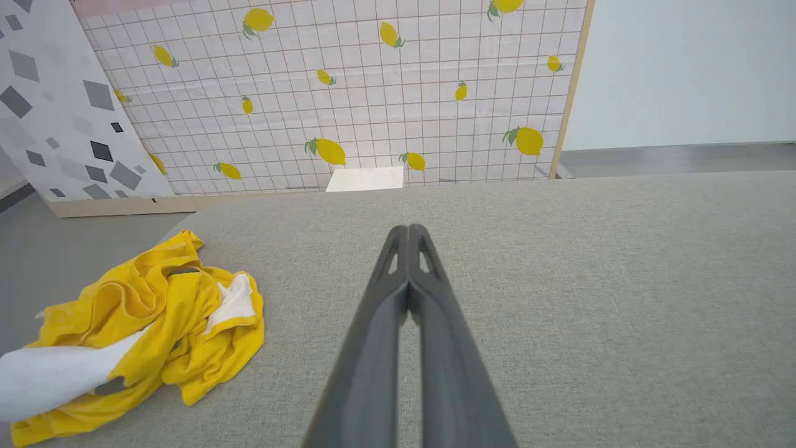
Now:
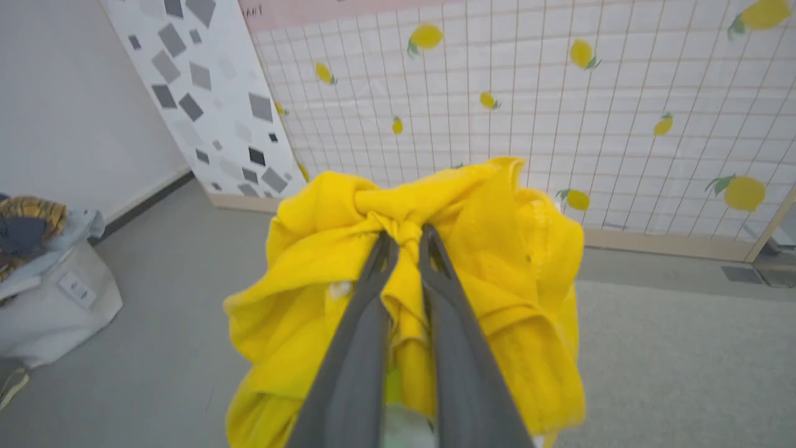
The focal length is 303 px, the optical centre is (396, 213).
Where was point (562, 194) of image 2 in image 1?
[403, 158]
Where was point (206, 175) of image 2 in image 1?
[44, 180]
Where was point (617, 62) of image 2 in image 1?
[416, 41]
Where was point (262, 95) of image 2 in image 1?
[99, 82]
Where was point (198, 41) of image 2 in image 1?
[18, 28]
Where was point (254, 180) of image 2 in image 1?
[101, 179]
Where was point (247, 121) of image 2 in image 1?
[85, 111]
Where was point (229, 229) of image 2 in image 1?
[78, 239]
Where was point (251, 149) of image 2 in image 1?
[94, 143]
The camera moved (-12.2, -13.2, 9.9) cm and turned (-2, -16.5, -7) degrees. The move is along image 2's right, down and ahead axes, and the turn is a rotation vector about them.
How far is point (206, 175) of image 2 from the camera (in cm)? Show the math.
Match in image 1: (44, 180)
Lens distortion: too large to triangulate
Depth ≈ 119.0 cm
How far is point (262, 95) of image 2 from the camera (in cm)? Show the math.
Match in image 1: (99, 82)
Lens distortion: too large to triangulate
Depth ≈ 86.9 cm
